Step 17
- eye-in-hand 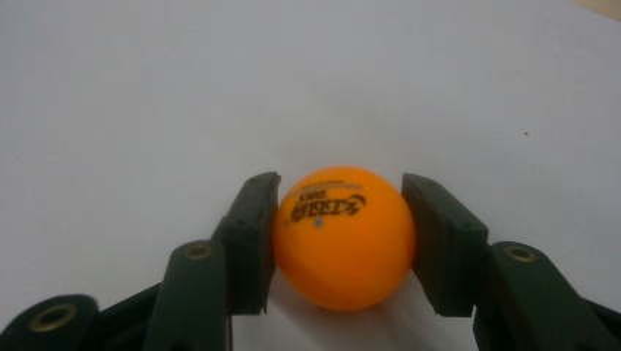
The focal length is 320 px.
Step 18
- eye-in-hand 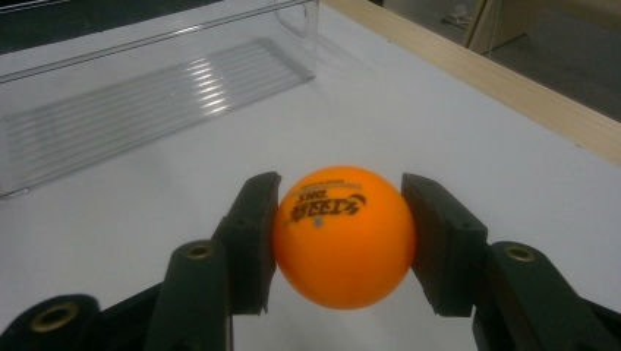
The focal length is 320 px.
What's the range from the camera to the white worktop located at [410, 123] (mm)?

258

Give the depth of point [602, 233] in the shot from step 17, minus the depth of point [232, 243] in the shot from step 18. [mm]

49

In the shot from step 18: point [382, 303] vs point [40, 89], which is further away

point [40, 89]

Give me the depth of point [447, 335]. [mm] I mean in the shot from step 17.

101

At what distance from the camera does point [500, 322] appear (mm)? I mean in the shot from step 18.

63

